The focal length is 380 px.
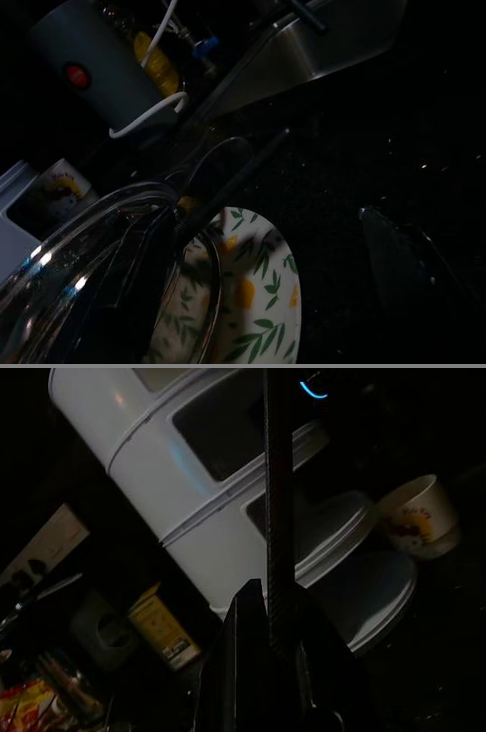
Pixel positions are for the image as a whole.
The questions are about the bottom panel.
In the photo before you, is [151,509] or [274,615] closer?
[274,615]

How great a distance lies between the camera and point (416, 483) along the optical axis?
47.7cm

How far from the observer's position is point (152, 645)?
2.271 feet

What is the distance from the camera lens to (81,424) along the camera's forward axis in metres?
0.395

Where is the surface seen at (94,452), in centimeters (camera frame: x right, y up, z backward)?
(-16.5, 10.9, -41.4)

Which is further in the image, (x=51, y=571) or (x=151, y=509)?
(x=51, y=571)

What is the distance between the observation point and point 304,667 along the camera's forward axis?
0.071m

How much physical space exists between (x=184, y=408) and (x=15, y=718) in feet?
2.590

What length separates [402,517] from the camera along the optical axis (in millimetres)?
443

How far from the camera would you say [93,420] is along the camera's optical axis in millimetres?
380

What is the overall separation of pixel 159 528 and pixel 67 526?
17.26 inches

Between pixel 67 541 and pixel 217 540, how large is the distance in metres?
0.524

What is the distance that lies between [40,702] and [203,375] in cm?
75.8

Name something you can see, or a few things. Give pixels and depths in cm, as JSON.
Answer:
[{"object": "chopstick", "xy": [278, 462], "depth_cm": 7.9}]

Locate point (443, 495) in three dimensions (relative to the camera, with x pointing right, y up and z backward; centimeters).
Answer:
(23.6, 6.4, -44.0)

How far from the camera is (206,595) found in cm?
44.1

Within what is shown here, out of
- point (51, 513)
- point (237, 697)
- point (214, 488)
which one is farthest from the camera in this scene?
point (51, 513)

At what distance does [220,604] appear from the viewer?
0.428 meters
